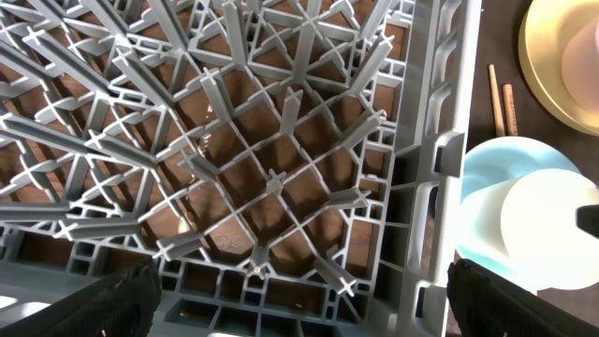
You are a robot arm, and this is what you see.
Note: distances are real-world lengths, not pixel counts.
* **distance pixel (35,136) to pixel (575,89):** 45 cm
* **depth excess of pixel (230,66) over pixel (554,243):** 8 cm
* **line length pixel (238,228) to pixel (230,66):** 14 cm
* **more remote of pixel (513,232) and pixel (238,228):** Pixel (238,228)
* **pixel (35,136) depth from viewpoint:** 19 cm
